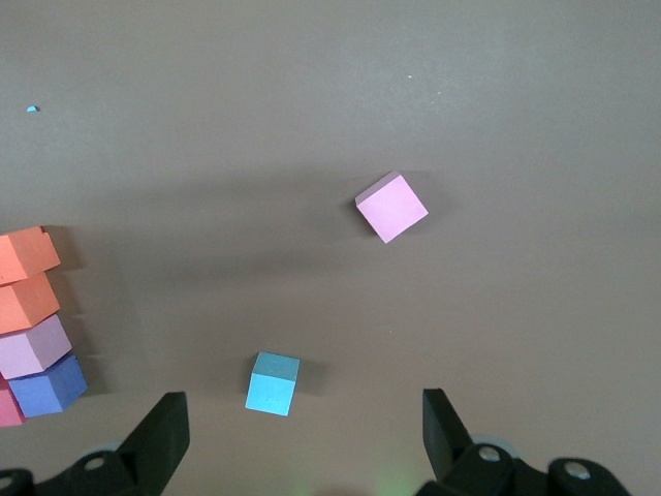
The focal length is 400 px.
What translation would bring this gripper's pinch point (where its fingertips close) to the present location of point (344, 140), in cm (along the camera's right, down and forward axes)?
(2.6, -20.0, 34.7)

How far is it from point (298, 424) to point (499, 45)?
601 mm

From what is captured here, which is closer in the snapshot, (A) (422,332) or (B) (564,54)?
(B) (564,54)

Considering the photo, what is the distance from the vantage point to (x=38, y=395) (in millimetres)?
558

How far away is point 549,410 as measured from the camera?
61.5 centimetres

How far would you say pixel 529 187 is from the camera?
521 mm

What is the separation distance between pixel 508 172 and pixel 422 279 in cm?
18.1

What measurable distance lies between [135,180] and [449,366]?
51.8 centimetres

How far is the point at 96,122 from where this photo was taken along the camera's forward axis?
51.1 centimetres

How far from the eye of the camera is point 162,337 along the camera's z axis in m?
0.596

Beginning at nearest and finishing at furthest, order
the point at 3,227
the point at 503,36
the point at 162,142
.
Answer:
1. the point at 503,36
2. the point at 162,142
3. the point at 3,227

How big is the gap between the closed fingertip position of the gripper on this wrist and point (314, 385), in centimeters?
47.3

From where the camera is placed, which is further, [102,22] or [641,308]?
[641,308]

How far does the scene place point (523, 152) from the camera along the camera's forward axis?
50.9 centimetres

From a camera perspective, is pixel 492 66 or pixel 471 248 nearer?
pixel 492 66

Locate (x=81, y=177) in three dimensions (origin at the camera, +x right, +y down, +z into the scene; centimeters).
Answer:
(-33.8, -9.7, 53.2)

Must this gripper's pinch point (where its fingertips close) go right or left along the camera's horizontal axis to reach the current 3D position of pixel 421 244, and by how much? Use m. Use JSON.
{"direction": "right", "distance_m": 0.132}

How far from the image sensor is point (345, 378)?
60.7cm

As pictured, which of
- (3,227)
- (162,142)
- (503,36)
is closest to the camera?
(503,36)

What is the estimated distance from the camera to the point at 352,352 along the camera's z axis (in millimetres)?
595

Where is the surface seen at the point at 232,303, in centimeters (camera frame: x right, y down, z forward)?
(-14.4, 7.8, 57.7)

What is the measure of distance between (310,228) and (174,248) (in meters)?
0.193

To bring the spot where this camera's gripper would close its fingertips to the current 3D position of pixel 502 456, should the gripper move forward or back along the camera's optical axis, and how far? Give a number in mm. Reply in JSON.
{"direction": "back", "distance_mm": 61}

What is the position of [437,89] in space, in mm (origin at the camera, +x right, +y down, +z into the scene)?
(129, -197, 491)

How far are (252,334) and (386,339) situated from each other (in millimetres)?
198

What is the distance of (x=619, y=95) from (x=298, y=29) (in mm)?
400

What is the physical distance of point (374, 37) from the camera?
18.77 inches
